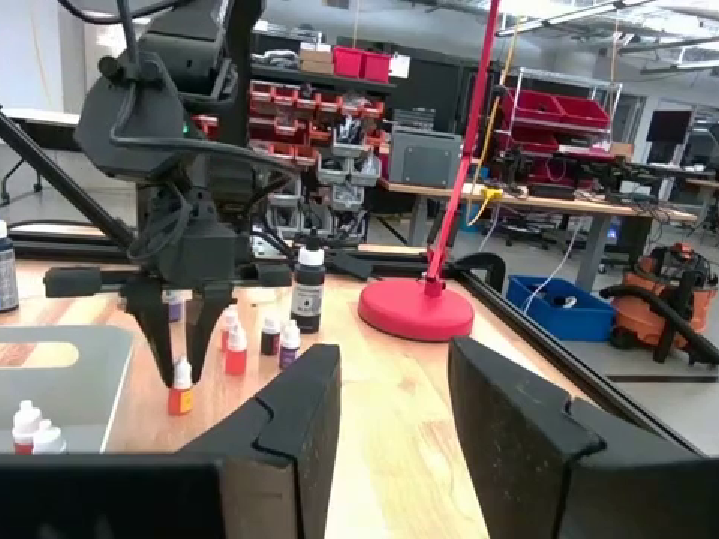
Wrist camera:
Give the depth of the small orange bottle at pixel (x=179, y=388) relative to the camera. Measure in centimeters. 37.5 centimeters
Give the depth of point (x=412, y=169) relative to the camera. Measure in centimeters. 246.4 centimeters
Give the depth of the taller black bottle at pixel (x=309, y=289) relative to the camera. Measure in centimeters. 52.9 centimeters
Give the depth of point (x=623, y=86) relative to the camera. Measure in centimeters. 518.7 centimeters
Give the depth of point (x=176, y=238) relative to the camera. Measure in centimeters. 32.2 centimeters
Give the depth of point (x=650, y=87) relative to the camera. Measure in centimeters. 514.0 centimeters
